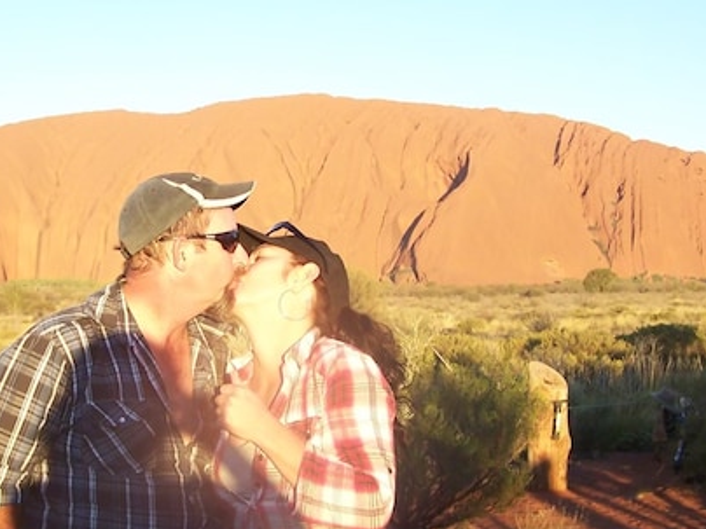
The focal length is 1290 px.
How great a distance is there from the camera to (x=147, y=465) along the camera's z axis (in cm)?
231

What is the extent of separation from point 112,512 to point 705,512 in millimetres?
8560

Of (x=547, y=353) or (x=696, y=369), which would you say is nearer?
(x=696, y=369)

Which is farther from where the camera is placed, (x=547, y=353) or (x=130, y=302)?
(x=547, y=353)

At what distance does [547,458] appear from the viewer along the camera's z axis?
1110 cm

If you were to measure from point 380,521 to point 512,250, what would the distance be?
254ft

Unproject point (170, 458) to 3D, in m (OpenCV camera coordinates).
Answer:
(-0.34, 0.36, 2.35)

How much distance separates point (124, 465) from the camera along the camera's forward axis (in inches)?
89.7

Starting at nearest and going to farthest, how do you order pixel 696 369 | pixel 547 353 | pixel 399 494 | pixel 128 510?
pixel 128 510
pixel 399 494
pixel 696 369
pixel 547 353

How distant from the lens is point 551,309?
139 ft

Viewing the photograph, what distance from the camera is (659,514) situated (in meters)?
10.1

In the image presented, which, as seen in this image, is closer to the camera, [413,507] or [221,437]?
[221,437]

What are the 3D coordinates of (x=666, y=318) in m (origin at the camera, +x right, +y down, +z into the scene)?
(7.48, 1.32, 32.11)

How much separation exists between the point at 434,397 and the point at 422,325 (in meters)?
4.94

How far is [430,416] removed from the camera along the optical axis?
9047mm

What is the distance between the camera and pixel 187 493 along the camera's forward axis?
239 centimetres

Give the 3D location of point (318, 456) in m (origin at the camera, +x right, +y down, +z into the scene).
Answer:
(-0.06, 0.36, 2.44)

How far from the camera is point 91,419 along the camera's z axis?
2281 millimetres

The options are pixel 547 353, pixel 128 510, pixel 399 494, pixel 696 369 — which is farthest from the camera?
pixel 547 353

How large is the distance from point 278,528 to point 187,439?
254 millimetres

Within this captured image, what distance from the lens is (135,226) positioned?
2.40m

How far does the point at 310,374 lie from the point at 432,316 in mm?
12807

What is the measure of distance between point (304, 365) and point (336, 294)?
0.18 metres
